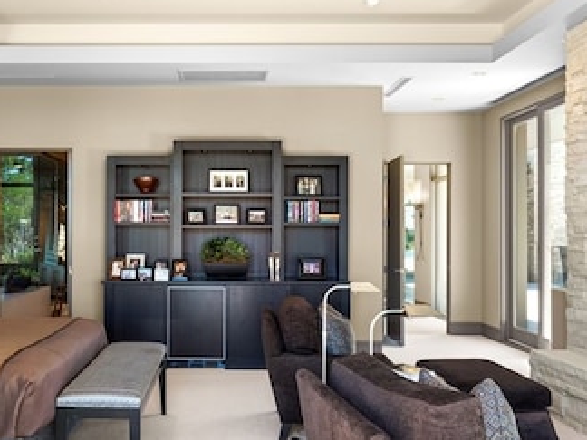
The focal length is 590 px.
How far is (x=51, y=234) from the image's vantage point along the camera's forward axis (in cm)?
795

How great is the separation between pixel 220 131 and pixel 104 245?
1734mm

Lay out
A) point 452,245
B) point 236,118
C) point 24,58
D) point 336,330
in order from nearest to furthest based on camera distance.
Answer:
point 336,330 < point 24,58 < point 236,118 < point 452,245

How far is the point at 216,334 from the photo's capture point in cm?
578

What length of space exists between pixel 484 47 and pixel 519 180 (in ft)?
7.05

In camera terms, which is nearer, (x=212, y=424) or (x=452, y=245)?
(x=212, y=424)

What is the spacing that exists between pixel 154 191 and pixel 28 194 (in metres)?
2.40

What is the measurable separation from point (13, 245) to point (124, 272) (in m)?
2.18

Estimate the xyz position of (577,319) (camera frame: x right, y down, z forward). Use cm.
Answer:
(212, 76, 475)

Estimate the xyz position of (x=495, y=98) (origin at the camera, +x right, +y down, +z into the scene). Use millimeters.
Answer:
(2278, -1386, 7135)

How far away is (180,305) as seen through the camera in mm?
5773

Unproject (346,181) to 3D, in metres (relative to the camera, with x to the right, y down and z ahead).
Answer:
(0.53, -0.39, 6.24)

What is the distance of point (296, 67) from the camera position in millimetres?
5601

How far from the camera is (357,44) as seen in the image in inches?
219

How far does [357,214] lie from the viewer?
6465 mm

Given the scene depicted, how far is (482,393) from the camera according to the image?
2058 mm

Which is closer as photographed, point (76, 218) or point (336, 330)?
point (336, 330)

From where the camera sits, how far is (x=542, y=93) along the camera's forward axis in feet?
21.7

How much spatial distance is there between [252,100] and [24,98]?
244 centimetres

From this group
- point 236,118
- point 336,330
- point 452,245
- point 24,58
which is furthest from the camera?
point 452,245

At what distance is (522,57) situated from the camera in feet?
18.3

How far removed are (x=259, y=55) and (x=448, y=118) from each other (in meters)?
3.38

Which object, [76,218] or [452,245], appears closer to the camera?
[76,218]
